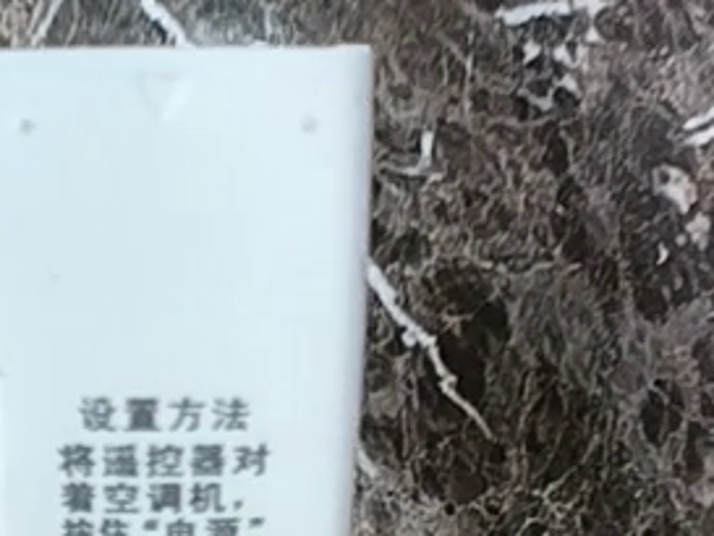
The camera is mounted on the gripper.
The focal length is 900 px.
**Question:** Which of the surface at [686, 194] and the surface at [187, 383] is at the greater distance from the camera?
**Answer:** the surface at [686, 194]

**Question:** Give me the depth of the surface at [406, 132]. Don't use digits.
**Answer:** twenty-seven centimetres

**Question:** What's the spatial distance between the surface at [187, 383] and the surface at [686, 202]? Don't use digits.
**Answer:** twenty-five centimetres

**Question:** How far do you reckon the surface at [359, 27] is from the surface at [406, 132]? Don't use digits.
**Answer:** four centimetres

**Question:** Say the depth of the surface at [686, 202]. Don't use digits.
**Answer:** twenty-eight centimetres

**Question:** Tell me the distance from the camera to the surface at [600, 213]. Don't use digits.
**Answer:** twenty-seven centimetres

